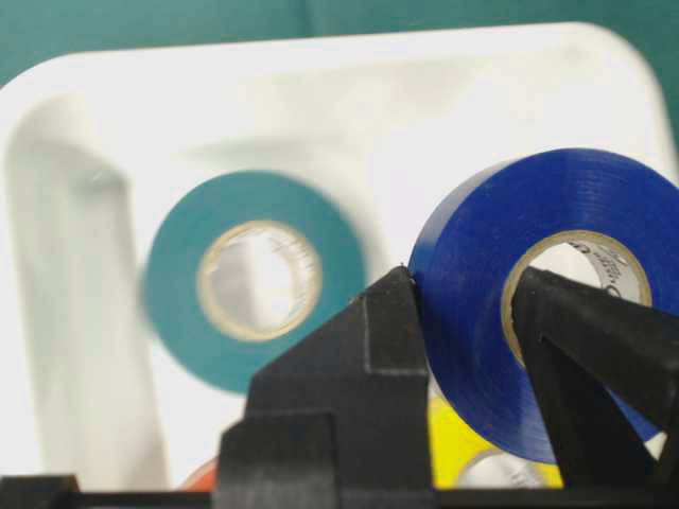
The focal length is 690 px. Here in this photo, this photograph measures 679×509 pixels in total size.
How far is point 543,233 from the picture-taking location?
15.1 centimetres

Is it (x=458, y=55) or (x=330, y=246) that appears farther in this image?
(x=330, y=246)

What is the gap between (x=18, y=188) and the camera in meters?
0.181

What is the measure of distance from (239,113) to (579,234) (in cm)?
10.7

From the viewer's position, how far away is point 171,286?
0.690ft

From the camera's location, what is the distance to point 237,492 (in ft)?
0.226

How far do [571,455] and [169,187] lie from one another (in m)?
0.155

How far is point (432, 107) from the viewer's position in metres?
0.226

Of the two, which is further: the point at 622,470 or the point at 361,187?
the point at 361,187

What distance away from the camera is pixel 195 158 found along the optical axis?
0.757ft

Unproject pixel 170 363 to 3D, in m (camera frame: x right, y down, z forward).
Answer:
(-0.054, 0.032, 0.225)

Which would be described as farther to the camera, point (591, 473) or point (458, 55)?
point (458, 55)

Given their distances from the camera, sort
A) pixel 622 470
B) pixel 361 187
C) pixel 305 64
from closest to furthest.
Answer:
pixel 622 470, pixel 305 64, pixel 361 187

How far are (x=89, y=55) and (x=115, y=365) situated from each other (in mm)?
95

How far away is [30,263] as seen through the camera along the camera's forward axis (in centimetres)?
18.6

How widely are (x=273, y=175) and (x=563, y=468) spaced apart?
0.416 feet

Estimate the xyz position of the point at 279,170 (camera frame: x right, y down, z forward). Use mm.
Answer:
(-19, -33, 240)

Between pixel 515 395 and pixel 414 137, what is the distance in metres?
0.116

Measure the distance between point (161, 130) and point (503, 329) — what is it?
120 millimetres

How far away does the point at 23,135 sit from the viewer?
0.583ft

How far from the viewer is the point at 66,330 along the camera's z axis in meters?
0.203

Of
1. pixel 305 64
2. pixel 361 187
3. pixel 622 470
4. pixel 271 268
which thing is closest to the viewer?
pixel 622 470

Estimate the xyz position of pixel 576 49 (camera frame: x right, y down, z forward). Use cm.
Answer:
(7.4, -6.6, 21.0)
